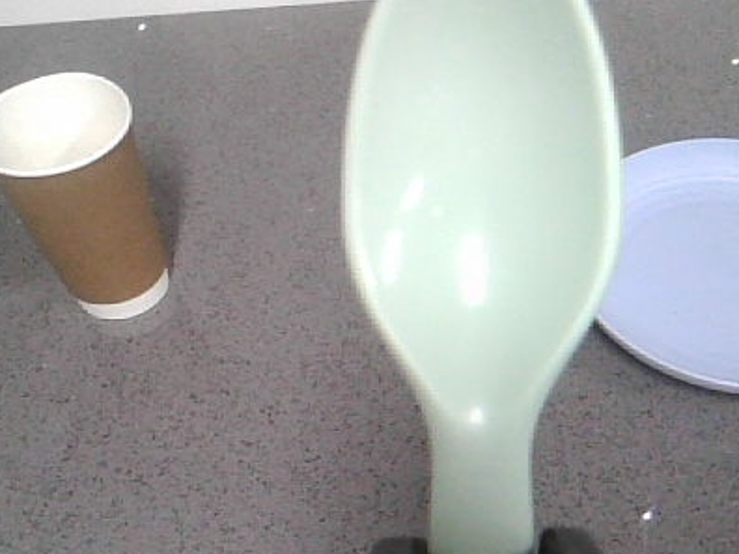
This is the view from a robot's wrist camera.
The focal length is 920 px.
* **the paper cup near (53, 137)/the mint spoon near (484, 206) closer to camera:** mint spoon
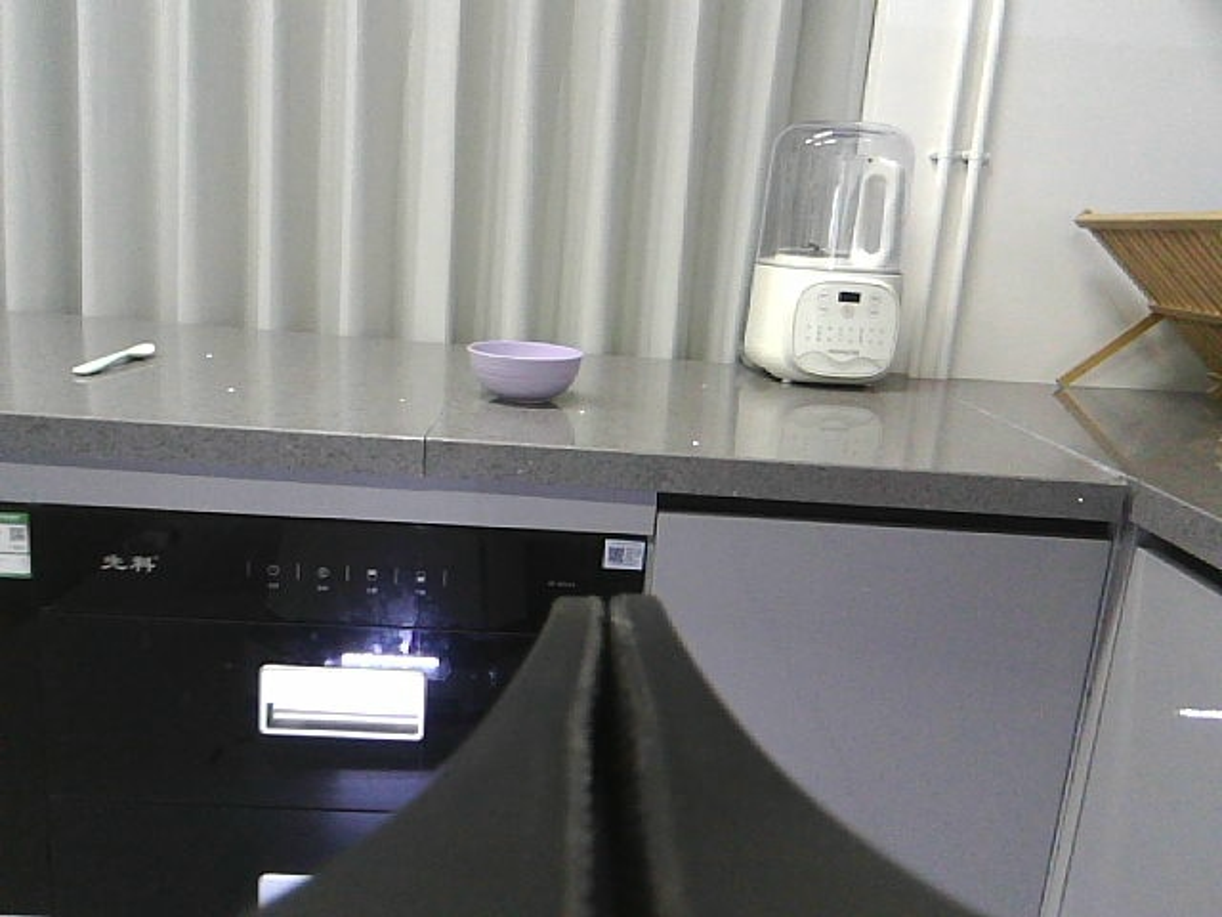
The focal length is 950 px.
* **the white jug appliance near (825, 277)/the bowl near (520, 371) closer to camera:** bowl
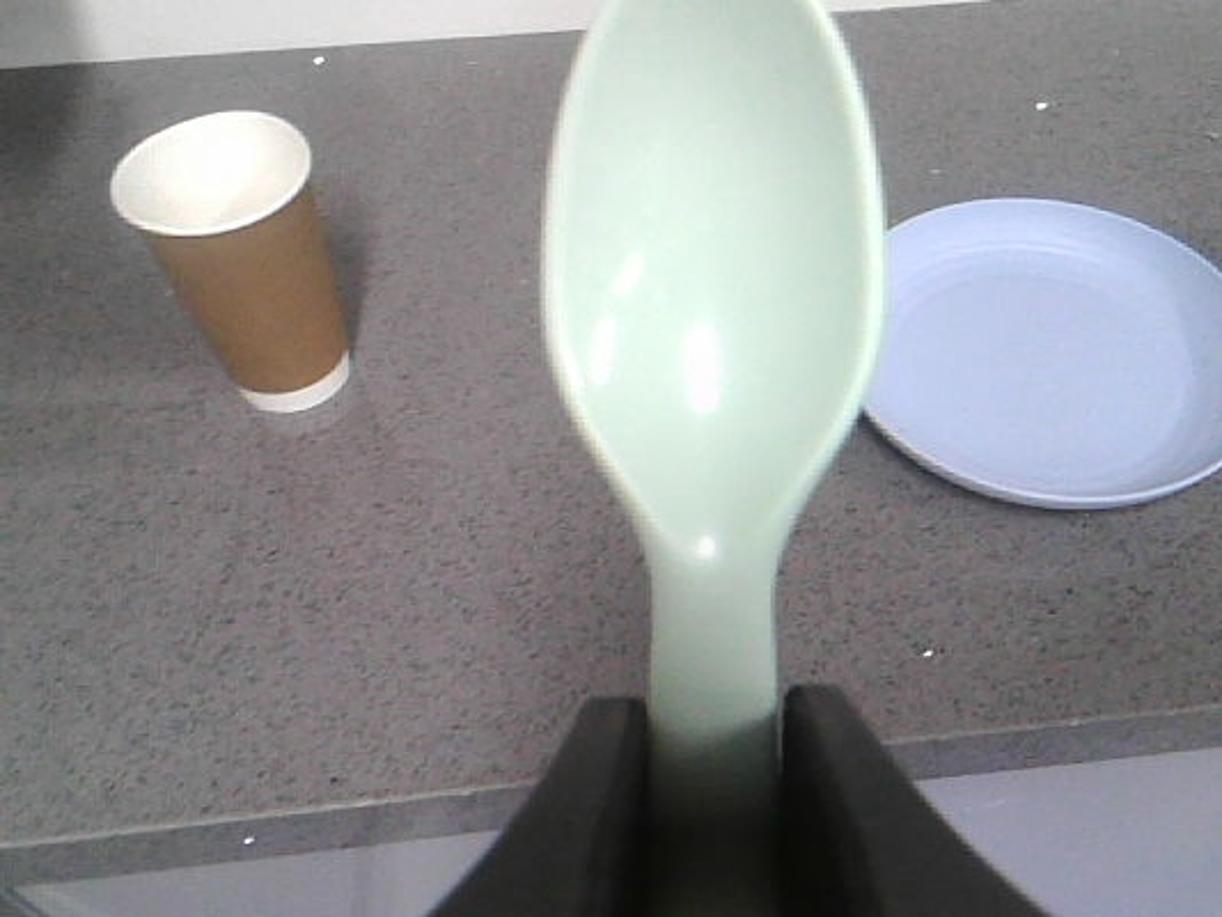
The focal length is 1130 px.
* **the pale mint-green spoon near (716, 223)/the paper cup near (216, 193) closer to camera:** pale mint-green spoon
